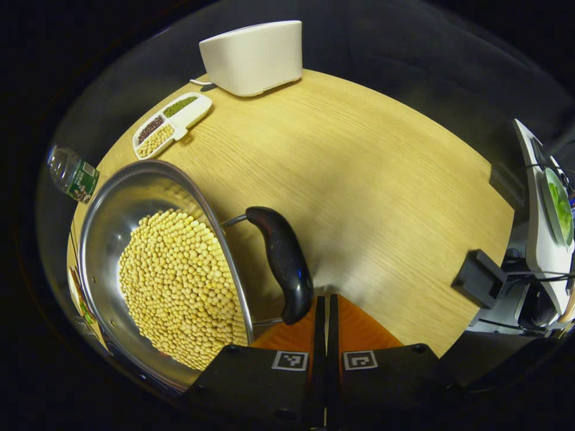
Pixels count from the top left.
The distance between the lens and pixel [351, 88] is 0.25 m.
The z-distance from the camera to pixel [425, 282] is 0.14 m.
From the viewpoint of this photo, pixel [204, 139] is 0.23 m away.
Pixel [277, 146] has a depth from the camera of 0.21 m.
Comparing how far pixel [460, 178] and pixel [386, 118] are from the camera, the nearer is pixel [460, 178].
